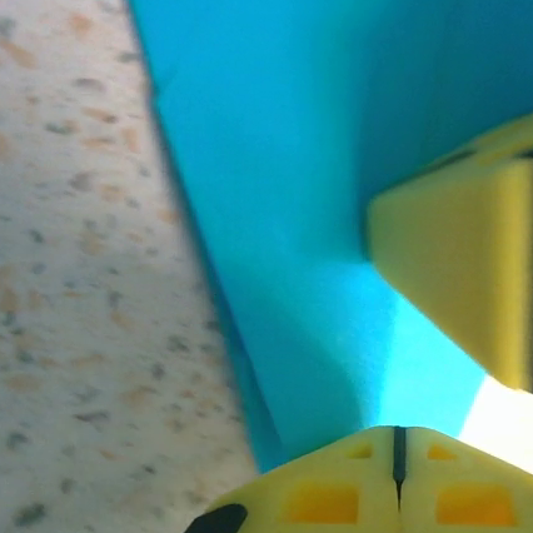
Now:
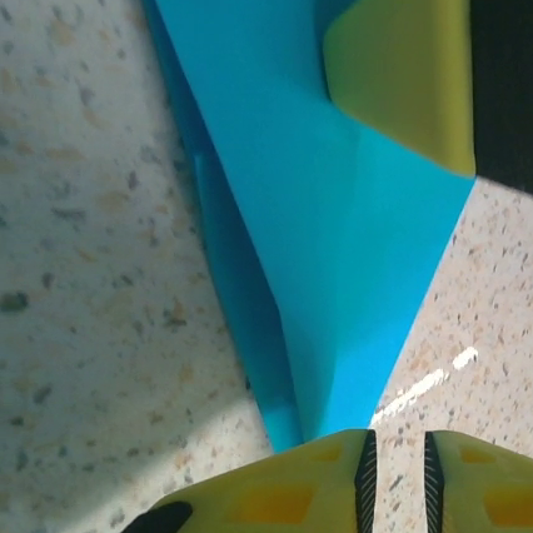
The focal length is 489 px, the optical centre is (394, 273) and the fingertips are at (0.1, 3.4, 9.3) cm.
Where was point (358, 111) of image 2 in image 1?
[393, 281]
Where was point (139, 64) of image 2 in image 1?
[170, 257]
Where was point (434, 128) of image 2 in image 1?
[485, 339]
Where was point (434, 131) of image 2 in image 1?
[484, 341]
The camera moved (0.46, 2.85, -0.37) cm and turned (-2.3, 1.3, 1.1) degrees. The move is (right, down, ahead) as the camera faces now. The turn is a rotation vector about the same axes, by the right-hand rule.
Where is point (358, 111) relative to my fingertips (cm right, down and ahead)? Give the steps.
Match in image 1: (393, 281)
Lens distortion: small
Without the rotation = (393, 281) rotated by (2.3, -1.3, -1.1) degrees = (382, 261)
Parallax in y = 261 - 111 = 150 px
Pixels from centre = 261 - 273 = -12 px
Depth = (focal length * move down - pixels from centre * move ahead) / parallax = (489 * 2.85 - (-12) * (-0.37)) / 150 = (1393.65 - 4.44) / 150 = 1389.21 / 150 = 9.3 cm
Right of the camera = (x - centre x) * depth / focal length = (358 - 394) * 9.3 / 489 = -0.7 cm
Down from the camera = (y - centre y) * depth / focal length = (111 - 273) * 9.3 / 489 = -3.1 cm
From the fingertips = (right, down, depth) - fingertips = (-0.7, -3.1, 9.3) - (0.1, 3.4, 9.3) = (-0.8, -6.5, 0.0) cm
If I closed now, would that point be between the fingertips? no
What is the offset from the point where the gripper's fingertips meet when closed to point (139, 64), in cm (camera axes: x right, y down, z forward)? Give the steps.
Match in image 1: (170, 257)
Lens distortion: small
Without the rotation = (170, 257) rotated by (2.3, -1.3, -1.1) degrees = (156, 242)
Parallax in y = 242 - 64 = 178 px
Pixels from centre = 242 - 273 = -31 px
Depth = (focal length * move down - pixels from centre * move ahead) / parallax = (489 * 2.85 - (-31) * (-0.37)) / 178 = (1393.65 - 11.47) / 178 = 1382.18 / 178 = 7.8 cm
Right of the camera = (x - centre x) * depth / focal length = (139 - 394) * 7.8 / 489 = -4.1 cm
Down from the camera = (y - centre y) * depth / focal length = (64 - 273) * 7.8 / 489 = -3.3 cm
From the fingertips = (right, down, depth) - fingertips = (-4.1, -3.3, 7.8) - (0.1, 3.4, 9.3) = (-4.2, -6.7, -1.5) cm
If I closed now, would that point be between the fingertips? no
